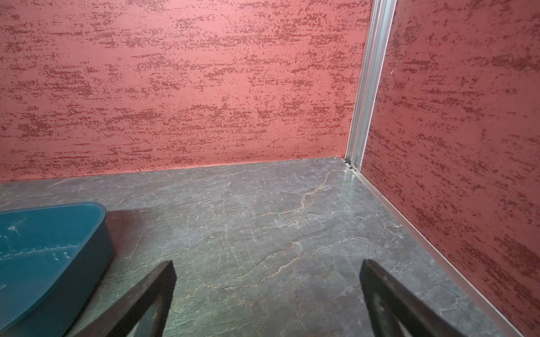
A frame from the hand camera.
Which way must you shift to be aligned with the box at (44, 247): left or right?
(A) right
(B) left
B
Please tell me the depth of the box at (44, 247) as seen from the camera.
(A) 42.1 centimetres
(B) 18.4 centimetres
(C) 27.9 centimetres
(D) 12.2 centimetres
C
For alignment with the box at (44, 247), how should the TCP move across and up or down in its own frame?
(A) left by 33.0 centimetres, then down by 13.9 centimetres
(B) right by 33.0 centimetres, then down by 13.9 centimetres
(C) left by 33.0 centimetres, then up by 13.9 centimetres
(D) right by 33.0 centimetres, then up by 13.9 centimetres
A
